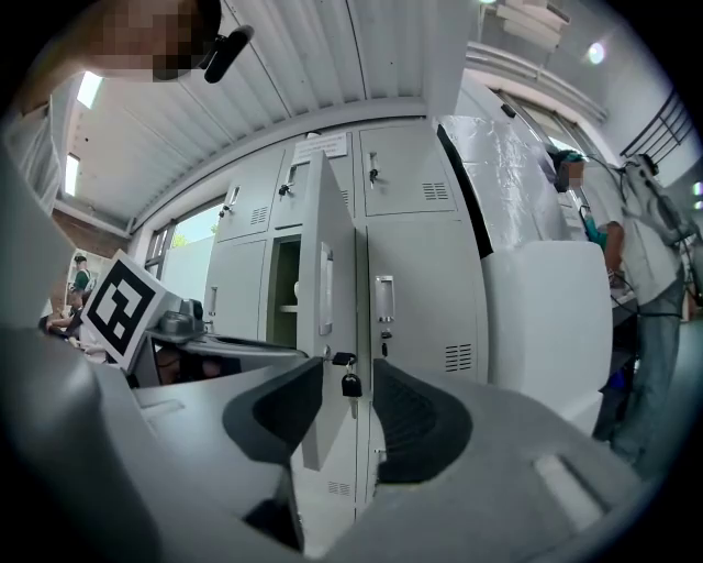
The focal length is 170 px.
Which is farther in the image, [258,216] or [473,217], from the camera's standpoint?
[258,216]

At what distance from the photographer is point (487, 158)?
16.29 inches

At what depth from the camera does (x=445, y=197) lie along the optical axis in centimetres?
40.0

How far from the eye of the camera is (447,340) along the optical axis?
0.330 meters

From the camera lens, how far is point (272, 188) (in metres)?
0.533

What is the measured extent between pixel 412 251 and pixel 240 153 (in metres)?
1.916

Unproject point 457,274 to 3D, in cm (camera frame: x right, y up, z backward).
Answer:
(25.7, 0.9, -35.5)

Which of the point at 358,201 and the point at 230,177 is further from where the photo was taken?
the point at 230,177

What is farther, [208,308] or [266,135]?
[266,135]

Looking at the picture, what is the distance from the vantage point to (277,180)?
21.19 inches

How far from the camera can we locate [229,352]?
3.79 inches

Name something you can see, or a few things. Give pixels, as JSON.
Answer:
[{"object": "door", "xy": [326, 275]}]

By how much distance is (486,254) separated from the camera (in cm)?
40.2

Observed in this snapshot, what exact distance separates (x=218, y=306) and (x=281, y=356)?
21.28 inches

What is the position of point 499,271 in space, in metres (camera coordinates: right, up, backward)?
(0.388, 0.018, -0.344)

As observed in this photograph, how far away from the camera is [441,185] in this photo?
0.409 metres

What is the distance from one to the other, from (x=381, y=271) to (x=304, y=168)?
458 mm

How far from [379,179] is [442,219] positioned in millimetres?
216
